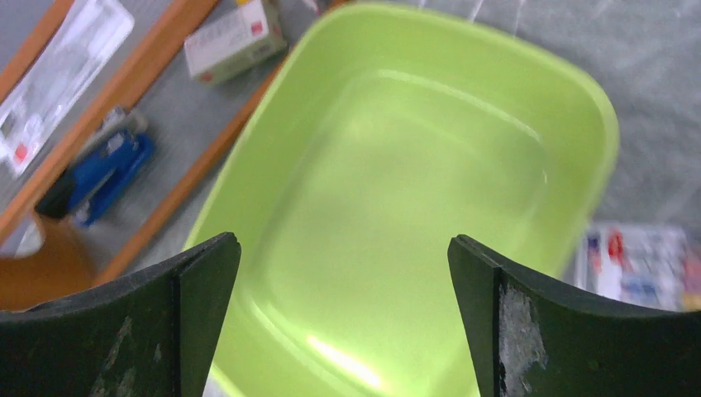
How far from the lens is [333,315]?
35.9cm

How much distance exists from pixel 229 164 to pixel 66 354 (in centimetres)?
28.5

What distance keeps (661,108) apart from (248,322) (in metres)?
0.44

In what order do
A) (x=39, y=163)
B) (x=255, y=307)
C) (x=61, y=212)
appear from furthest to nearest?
(x=61, y=212)
(x=255, y=307)
(x=39, y=163)

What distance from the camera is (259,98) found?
1.341 ft

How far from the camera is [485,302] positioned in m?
0.10

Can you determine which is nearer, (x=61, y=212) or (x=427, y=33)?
(x=427, y=33)

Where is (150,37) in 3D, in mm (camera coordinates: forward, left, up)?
(284, 166, 127)

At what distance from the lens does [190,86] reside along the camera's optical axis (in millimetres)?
461

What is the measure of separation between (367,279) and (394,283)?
2.8 centimetres

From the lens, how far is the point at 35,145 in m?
0.31

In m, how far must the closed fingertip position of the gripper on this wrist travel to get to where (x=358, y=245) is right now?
0.21

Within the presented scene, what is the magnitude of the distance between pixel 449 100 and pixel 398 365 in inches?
10.15

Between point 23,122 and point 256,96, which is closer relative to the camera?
point 23,122

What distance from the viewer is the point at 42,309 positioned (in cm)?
7.1

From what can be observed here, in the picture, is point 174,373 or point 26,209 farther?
point 26,209

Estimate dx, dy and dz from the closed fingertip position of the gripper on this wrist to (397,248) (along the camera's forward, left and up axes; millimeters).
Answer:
(197, -44, -31)

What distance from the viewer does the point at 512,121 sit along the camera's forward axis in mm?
330

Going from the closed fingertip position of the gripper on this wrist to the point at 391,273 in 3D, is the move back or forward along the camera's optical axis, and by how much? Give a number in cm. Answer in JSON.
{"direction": "forward", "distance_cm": 19.6}

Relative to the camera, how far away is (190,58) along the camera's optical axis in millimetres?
414

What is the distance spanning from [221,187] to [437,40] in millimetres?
235

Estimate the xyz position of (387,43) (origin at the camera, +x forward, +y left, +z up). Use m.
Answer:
(0.364, -0.031, 0.156)

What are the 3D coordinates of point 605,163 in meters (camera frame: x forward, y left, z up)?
(0.233, -0.163, 0.022)

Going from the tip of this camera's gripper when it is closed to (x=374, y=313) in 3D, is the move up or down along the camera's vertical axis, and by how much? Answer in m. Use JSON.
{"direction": "down", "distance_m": 0.094}

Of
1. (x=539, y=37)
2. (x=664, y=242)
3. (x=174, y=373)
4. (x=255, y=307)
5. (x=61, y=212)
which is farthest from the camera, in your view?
(x=61, y=212)

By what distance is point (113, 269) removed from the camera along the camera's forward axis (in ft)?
1.43

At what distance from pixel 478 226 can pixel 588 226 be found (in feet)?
0.28
